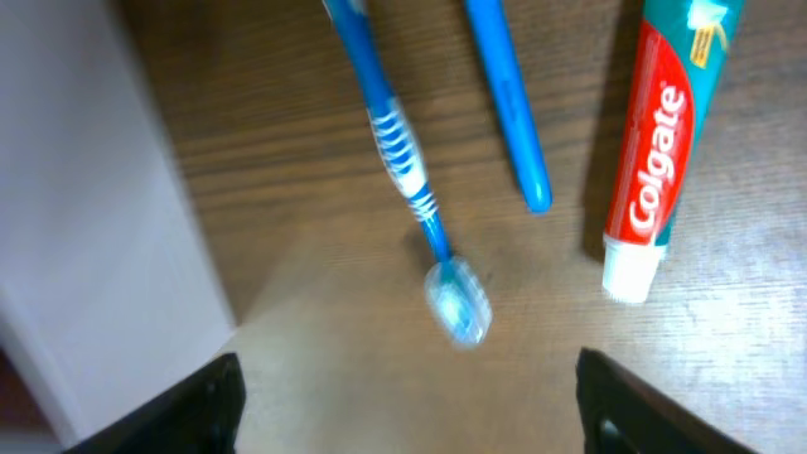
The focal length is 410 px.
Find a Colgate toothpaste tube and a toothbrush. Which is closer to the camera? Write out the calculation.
Colgate toothpaste tube: at (687, 25), depth ≈ 12.2 cm
Toothbrush: at (531, 155), depth ≈ 15.2 cm
Depths: 12.2 < 15.2
Answer: Colgate toothpaste tube
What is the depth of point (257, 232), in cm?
21.1
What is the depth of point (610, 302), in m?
0.178
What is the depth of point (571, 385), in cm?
19.8
